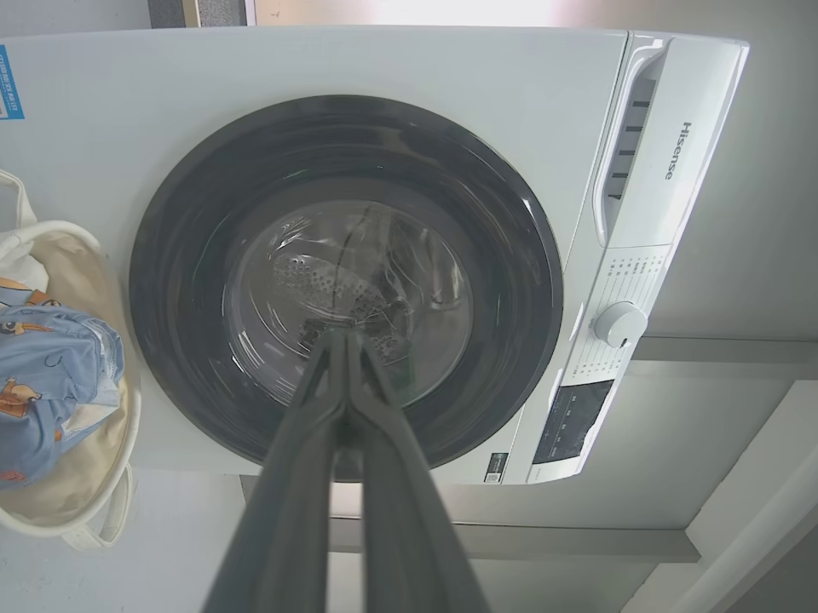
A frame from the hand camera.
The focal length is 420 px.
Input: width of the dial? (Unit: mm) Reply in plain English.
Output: The width across the dial works out to 52 millimeters.
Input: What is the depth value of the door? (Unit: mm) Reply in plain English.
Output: In this image, the depth of the door is roughly 425 millimeters.
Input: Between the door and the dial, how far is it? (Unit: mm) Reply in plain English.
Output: The distance separating the dial and the door is roughly 220 millimeters.
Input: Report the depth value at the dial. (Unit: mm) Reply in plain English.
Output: The dial appears at a camera distance of 490 millimeters.
